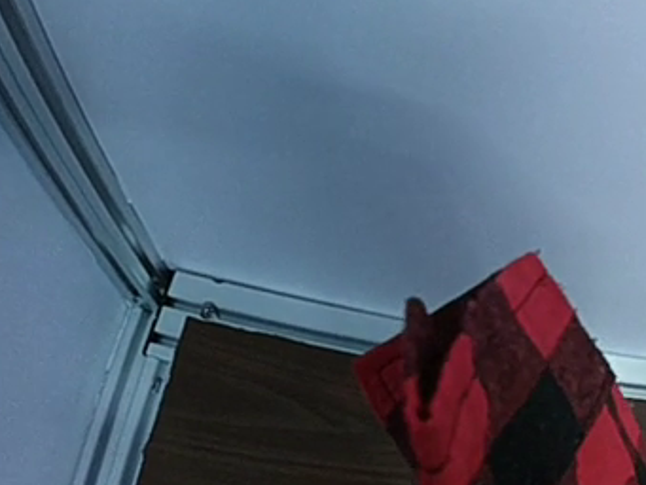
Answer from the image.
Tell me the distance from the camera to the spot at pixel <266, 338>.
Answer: 44.1 centimetres
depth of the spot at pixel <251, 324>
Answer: 44.9 centimetres
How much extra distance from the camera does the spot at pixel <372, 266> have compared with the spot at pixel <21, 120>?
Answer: 7.4 centimetres
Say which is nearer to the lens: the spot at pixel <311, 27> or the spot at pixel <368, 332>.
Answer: the spot at pixel <311, 27>
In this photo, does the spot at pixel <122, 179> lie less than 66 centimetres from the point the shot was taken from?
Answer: yes
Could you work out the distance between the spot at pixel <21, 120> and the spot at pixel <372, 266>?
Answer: 22.4 centimetres
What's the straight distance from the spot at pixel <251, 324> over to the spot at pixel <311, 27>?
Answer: 25.5 centimetres
